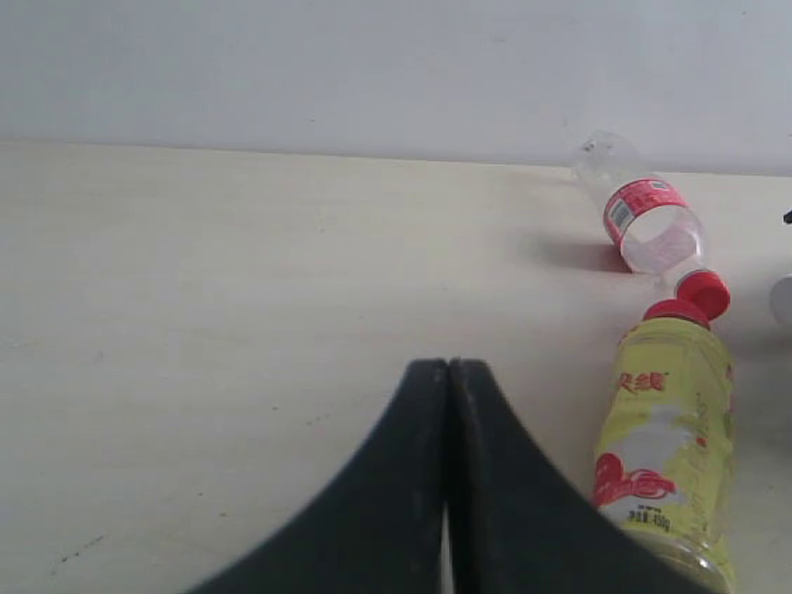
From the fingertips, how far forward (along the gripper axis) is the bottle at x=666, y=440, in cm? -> 15.6 cm
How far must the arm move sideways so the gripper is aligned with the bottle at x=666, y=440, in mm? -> Right by 96 mm
